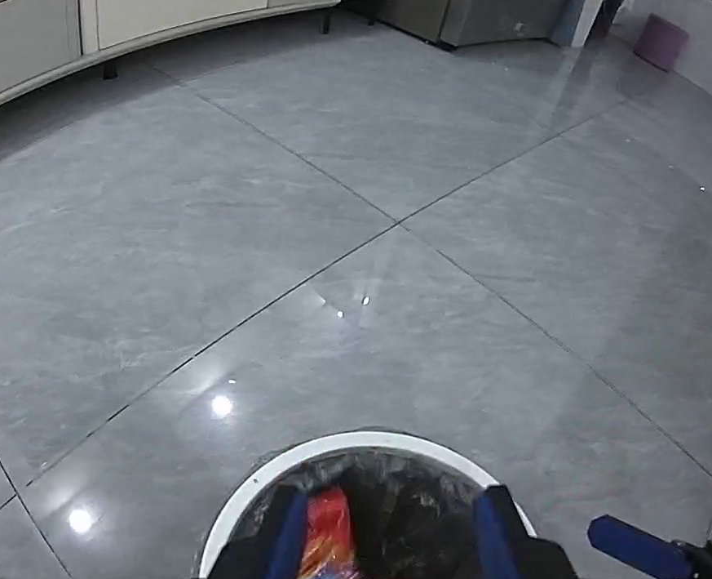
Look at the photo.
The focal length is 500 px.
> Under 40 cm from the camera, the spot at (250, 253)? Yes or no?
No.
> How far is the spot at (108, 459) away from the spot at (243, 177)?
62.5 cm.
> The spot at (224, 36) — depth?
154.2 cm.
> Depth to the spot at (108, 459), please.
56.8 cm.
> From where this photo was taken, how far away is the spot at (243, 177)?
100.1 cm.
> Which is farther from the spot the photo was taken from, the spot at (505, 267) or the spot at (108, 486)?
The spot at (505, 267).
> How far is the spot at (108, 486) located from the spot at (665, 25)?
377.7 cm.
> Can you tell how far the spot at (665, 25) is from the camera?
259.6 cm.
